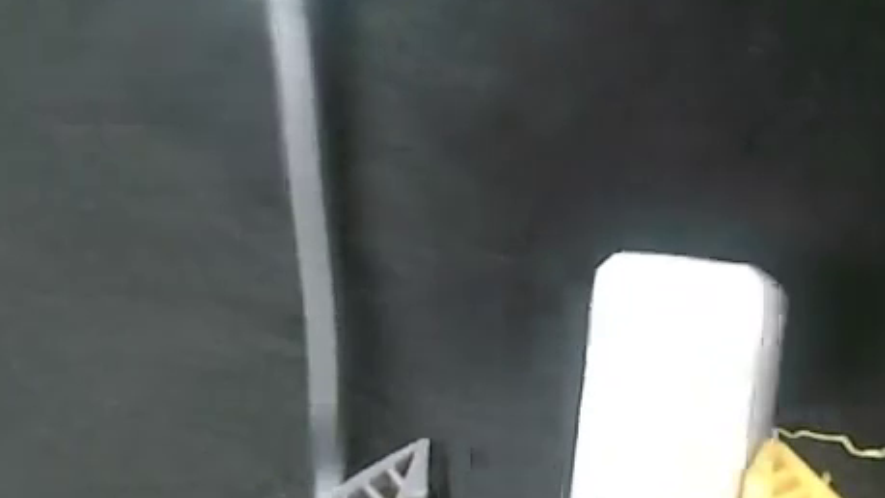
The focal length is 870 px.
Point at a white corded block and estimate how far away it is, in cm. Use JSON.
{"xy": [683, 331], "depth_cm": 11.7}
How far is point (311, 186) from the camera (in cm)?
14.3
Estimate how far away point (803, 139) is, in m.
0.126
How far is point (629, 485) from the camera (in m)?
0.122
